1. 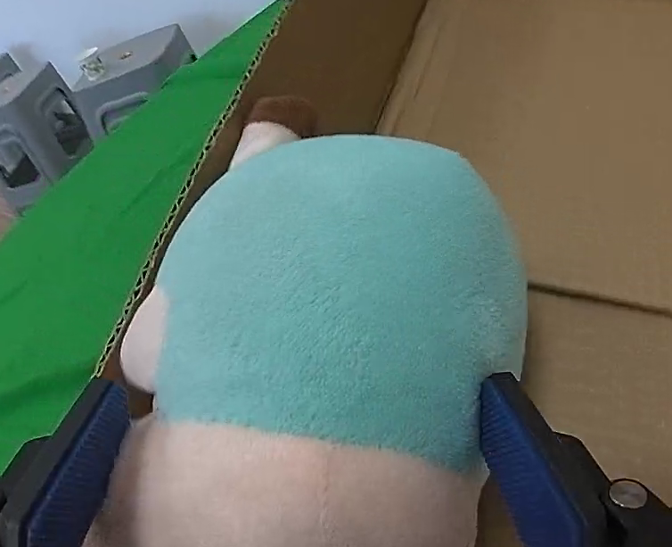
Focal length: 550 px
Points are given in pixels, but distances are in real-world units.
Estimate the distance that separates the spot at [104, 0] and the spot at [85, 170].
65.1 inches
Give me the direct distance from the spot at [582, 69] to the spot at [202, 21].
63.4 inches
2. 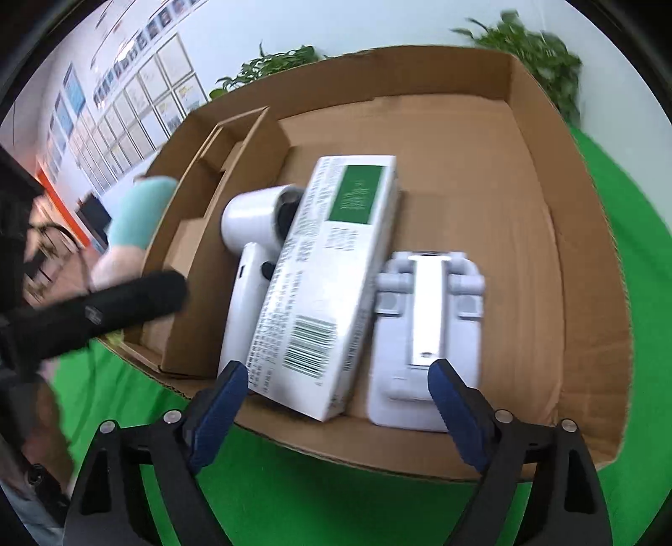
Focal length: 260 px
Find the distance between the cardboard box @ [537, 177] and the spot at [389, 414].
9.1 inches
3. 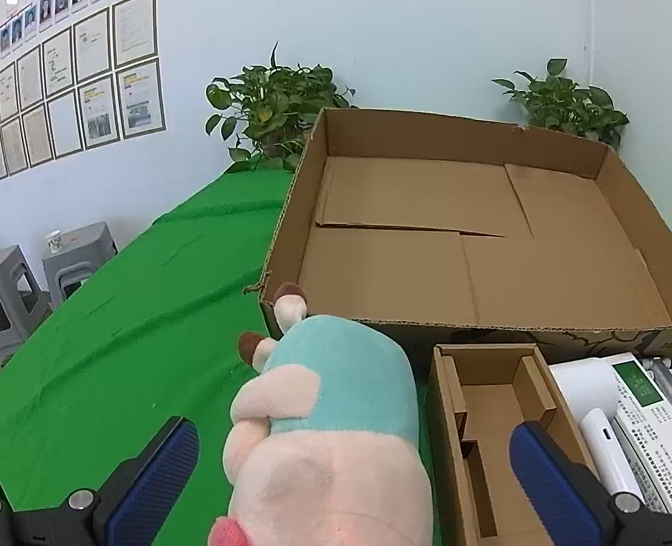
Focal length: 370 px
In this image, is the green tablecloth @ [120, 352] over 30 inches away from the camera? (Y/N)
N
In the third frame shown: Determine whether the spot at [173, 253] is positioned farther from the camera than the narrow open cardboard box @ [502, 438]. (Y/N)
Y
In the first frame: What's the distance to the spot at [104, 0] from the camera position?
67.1 inches
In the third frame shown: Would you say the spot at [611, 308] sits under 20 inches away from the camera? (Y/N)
Y
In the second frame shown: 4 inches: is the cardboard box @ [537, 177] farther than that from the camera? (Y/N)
Y
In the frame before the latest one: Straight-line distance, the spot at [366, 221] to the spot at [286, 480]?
7.2 inches
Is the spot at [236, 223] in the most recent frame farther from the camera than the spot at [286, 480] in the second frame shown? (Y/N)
Y
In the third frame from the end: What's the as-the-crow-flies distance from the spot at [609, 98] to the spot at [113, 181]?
15.0 inches
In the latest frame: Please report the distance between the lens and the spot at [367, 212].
15.7 inches
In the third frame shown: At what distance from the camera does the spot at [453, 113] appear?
46.1 inches
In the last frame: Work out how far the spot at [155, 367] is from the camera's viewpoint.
11.9 inches
